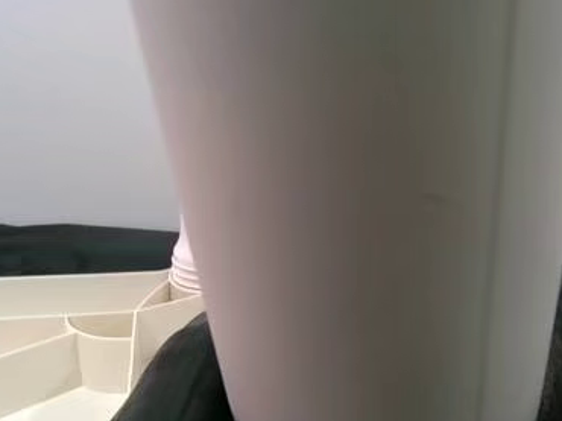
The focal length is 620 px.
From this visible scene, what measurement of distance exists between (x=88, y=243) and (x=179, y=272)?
0.544 ft

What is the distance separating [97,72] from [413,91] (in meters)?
0.469

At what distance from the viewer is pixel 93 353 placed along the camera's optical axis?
32.4 centimetres

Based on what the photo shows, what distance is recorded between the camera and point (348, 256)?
0.052 meters

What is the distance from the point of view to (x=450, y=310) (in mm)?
52

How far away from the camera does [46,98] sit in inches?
19.62

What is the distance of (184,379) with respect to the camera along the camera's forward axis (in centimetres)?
6.6

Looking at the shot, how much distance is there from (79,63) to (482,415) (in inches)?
18.90

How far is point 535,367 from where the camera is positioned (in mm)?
59

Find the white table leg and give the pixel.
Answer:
(368, 202)

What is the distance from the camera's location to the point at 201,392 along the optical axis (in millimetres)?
64

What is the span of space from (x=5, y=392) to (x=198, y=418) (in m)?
0.279

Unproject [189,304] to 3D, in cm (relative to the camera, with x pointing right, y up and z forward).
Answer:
(-5.1, -5.4, 35.4)

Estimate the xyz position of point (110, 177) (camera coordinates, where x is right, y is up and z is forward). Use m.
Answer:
(-0.134, 0.026, 0.507)

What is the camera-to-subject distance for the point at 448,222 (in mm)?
53
